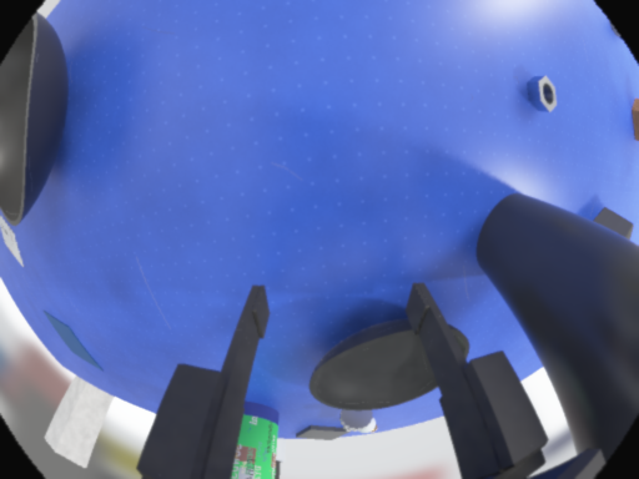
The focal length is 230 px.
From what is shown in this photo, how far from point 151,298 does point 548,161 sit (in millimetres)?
242

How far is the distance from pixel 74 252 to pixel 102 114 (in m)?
0.10

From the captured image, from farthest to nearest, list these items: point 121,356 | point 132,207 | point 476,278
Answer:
point 121,356 > point 476,278 > point 132,207

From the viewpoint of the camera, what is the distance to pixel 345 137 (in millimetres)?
73

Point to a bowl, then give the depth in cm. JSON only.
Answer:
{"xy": [377, 368], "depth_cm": 13.1}

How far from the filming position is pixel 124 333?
0.419ft

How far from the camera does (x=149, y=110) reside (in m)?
0.06

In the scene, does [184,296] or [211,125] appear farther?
[184,296]

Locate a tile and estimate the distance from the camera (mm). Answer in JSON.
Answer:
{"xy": [321, 433], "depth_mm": 203}

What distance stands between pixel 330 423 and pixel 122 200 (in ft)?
0.91

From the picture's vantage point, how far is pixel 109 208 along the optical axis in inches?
3.18

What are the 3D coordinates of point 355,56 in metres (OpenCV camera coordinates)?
(0.012, -0.063, 0.060)

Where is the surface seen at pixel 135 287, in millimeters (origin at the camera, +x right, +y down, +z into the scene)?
(-112, 29, 104)

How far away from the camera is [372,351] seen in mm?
121

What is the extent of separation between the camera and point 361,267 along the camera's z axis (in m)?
0.10

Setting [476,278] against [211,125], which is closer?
[211,125]

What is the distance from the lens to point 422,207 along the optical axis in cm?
8.6

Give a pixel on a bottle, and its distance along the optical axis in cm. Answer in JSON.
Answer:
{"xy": [257, 443], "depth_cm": 13.2}

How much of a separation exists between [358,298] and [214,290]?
0.236ft

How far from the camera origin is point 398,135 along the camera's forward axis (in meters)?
0.07

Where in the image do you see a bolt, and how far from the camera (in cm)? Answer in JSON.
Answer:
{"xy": [355, 419], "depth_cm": 14.8}
